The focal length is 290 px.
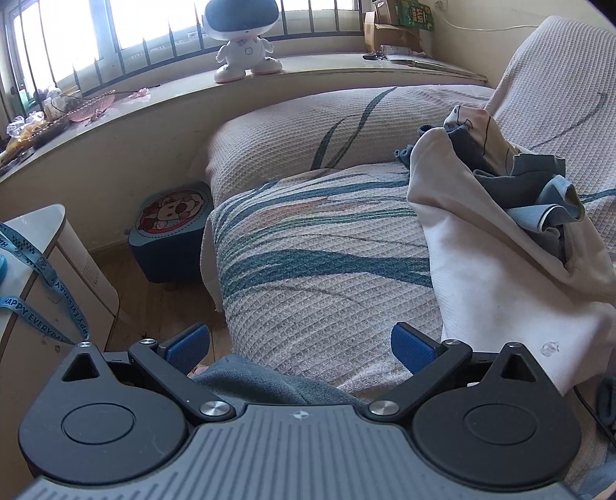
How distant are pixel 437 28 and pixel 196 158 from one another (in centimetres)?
121.2

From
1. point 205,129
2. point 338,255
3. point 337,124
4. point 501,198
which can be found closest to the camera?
point 501,198

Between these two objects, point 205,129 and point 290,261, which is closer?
point 290,261

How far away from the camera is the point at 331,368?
0.818ft

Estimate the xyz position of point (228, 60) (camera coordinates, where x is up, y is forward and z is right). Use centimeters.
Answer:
(55.4, 65.9, -19.8)

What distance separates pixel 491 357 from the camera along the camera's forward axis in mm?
81

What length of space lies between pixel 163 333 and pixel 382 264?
66.9 centimetres

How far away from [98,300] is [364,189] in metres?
0.555

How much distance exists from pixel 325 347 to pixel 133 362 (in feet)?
0.685

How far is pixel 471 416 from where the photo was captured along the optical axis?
5.0 centimetres

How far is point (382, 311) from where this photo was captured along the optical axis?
0.282m

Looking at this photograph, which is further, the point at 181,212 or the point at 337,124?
the point at 181,212

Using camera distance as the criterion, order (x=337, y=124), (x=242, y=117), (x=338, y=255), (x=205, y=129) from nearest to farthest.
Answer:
(x=338, y=255) < (x=337, y=124) < (x=242, y=117) < (x=205, y=129)

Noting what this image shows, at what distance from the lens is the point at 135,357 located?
0.078 meters

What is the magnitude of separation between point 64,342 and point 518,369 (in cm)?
55.5

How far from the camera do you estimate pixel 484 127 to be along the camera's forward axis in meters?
0.267

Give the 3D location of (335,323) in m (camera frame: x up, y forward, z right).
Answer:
(-0.066, 0.278, 0.036)

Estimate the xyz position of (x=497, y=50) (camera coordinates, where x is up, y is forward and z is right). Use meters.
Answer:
(0.751, 0.649, 0.724)

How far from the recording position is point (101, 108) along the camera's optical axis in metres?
0.783

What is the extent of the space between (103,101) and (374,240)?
110.3cm

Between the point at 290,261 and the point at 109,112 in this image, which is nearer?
the point at 290,261

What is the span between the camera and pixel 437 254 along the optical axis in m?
0.302

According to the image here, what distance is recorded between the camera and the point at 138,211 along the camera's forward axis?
0.852 m
